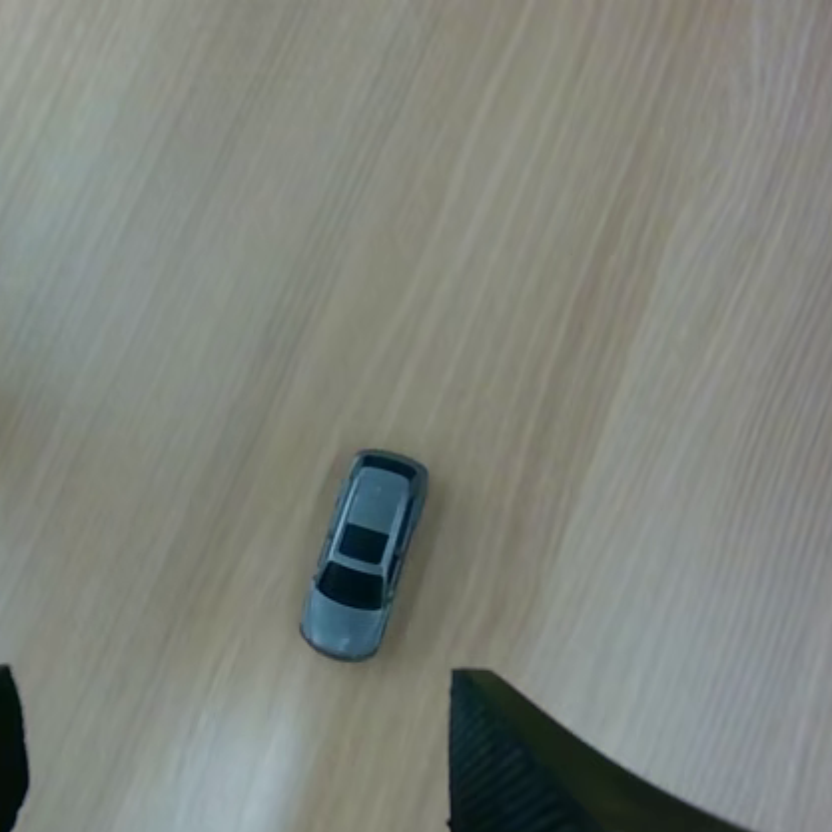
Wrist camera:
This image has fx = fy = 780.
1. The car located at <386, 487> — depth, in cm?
24.7 centimetres.
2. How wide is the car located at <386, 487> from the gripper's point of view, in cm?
2.5 centimetres.
